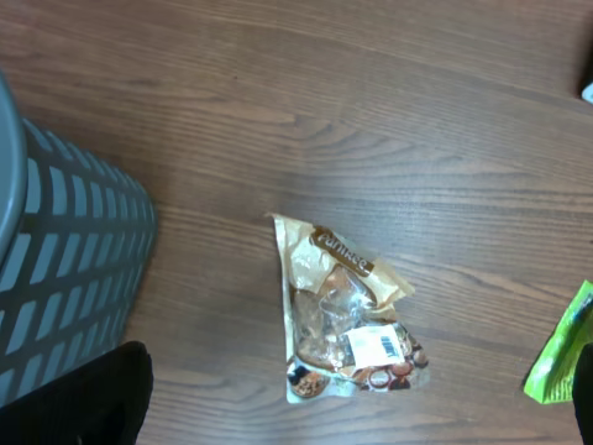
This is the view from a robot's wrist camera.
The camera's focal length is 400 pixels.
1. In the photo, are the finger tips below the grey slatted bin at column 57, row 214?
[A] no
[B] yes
B
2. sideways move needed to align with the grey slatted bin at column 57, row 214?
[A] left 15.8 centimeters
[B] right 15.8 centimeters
A
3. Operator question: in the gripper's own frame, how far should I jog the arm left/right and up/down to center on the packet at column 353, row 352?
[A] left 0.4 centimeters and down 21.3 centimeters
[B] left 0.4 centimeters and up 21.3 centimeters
A
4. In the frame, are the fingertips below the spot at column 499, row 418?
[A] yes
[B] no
B
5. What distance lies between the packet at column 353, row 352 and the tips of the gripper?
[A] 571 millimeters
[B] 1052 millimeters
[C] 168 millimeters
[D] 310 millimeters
D
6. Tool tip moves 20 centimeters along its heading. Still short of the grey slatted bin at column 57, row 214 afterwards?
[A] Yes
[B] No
B
